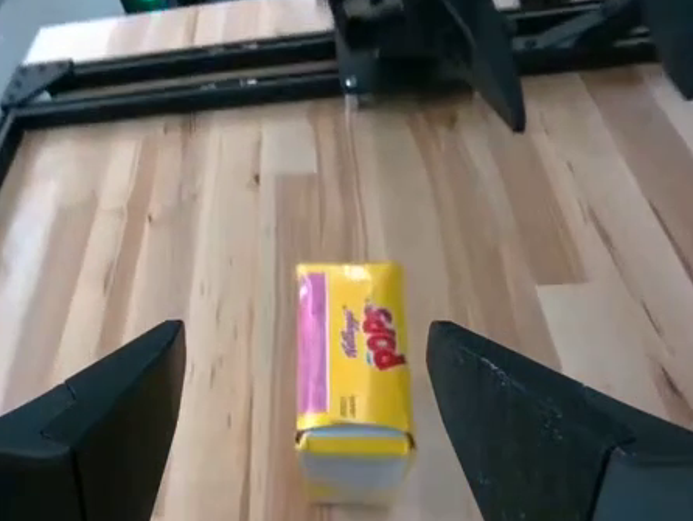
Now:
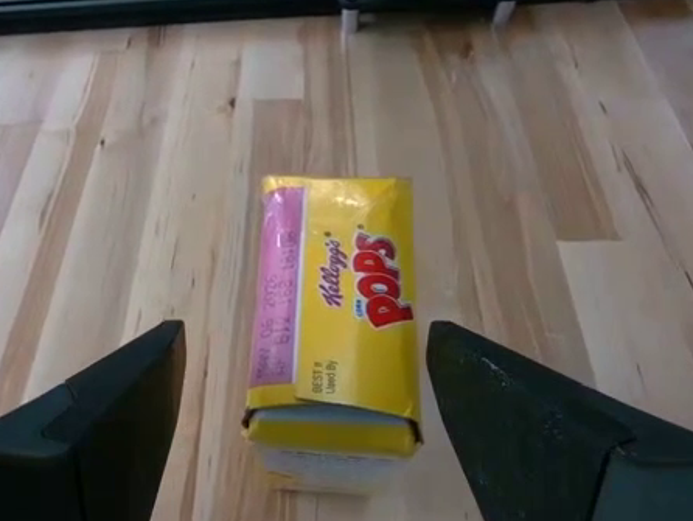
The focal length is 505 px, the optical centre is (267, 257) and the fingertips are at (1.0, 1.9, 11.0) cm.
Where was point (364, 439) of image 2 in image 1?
[377, 447]
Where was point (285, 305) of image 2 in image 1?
[318, 357]
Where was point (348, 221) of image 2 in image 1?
[358, 296]
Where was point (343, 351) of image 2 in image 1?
[360, 388]
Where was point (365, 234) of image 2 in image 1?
[371, 305]
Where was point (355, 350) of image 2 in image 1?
[367, 387]
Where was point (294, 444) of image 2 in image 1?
[331, 454]
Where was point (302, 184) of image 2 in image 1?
[323, 270]
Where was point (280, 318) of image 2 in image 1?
[315, 366]
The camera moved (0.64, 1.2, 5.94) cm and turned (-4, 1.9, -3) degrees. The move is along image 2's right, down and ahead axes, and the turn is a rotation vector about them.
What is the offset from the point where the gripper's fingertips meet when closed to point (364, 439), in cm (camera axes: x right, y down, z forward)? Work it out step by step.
In image 1: (377, 447)
Lens distortion: small
With the camera's turn undone = (377, 447) rotated by (4, -1.9, 3) degrees = (348, 412)
Disparity in y = 412 − 439 = -27 px
Pixels from centre = 412 − 257 = 155 px
Depth = (focal length × move down − pixels from centre × move ahead) / disparity = (505 × 1.2 − 155 × 5.94) / (-27) = (606 − 920.7) / (-27) = -314.7 / (-27) = 11.7 cm
Right of the camera = (x − centre x) × depth / focal length = (364 − 267) × 11.7 / 505 = 2.2 cm
Down from the camera = (y − centre y) × depth / focal length = (439 − 257) × 11.7 / 505 = 4.2 cm
From the fingertips = (right, down, depth) − fingertips = (2.2, 4.2, 11.7) − (1.0, 1.9, 11.0) = (1.2, 2.3, 0.7) cm
Between the fingers? no
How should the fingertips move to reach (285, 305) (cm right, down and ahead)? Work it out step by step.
In image 1: (318, 357)
Lens distortion: small
With the camera's turn undone = (318, 357) rotated by (4, -1.9, 3) degrees = (296, 323)
Disparity in y = 323 − 305 = 18 px
Pixels from centre = 323 − 257 = 66 px
Depth = (focal length × move down − pixels from centre × move ahead) / disparity = (505 × 1.2 − 66 × 5.94) / 18 = (606 − 392.04) / 18 = 213.96 / 18 = 11.9 cm
Right of the camera = (x − centre x) × depth / focal length = (285 − 267) × 11.9 / 505 = 0.4 cm
Down from the camera = (y − centre y) × depth / focal length = (305 − 257) × 11.9 / 505 = 1.1 cm
From the fingertips = (right, down, depth) − fingertips = (0.4, 1.1, 11.9) − (1.0, 1.9, 11.0) = (-0.6, -0.8, 0.9) cm
Between the fingers? maybe
